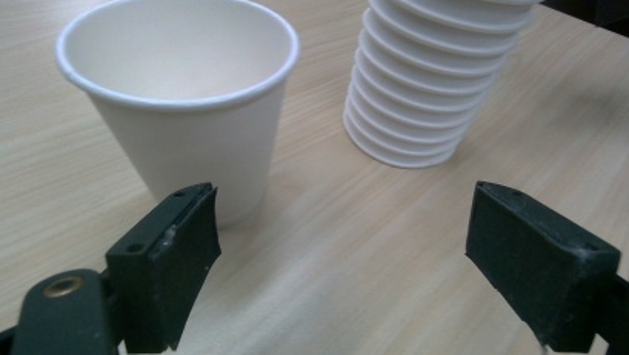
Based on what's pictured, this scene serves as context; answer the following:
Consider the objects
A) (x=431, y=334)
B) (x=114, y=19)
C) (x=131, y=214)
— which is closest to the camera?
(x=114, y=19)

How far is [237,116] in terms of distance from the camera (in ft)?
0.377

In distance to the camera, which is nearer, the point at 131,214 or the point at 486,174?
the point at 131,214

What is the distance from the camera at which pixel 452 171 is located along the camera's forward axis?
231 mm

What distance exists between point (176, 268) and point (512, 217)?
0.071 metres

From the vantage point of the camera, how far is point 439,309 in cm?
16.5

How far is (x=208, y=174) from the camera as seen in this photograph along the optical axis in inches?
5.31

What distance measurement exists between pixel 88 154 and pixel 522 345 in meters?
0.260

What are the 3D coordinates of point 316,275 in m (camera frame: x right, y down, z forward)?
(0.001, 0.050, 0.168)

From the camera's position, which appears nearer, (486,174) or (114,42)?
(114,42)

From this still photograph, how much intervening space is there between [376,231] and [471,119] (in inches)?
3.83

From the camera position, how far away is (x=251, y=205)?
180 mm

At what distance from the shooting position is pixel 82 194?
0.598 ft

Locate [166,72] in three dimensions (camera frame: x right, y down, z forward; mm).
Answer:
(-73, -52, 163)

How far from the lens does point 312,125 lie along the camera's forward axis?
0.804 feet

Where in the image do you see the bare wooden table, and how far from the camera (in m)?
[346,226], 0.190 m

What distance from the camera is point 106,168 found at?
0.196 metres

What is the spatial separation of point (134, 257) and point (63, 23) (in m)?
0.344

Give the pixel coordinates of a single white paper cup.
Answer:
(180,94)
